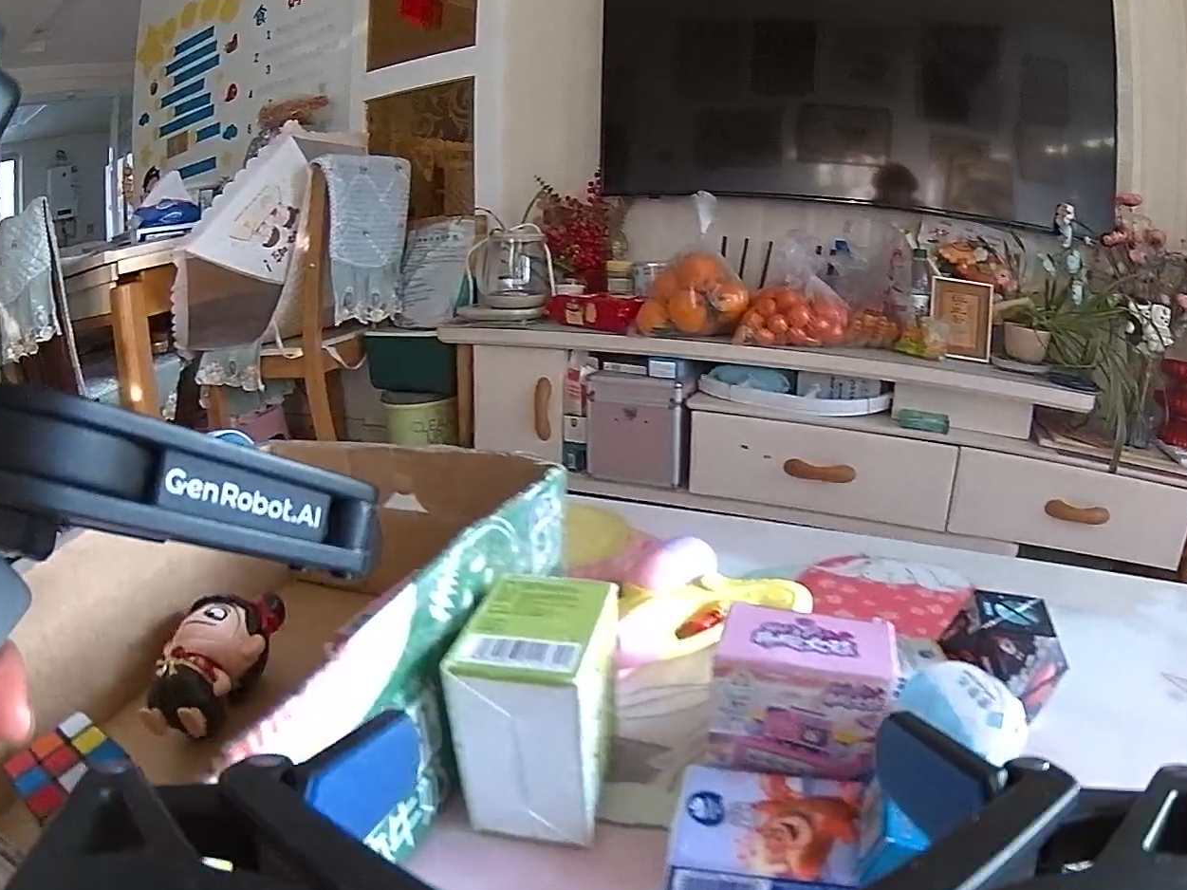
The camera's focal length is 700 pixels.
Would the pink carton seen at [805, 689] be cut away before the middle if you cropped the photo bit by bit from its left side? no
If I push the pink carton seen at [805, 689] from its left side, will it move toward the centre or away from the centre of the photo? away from the centre
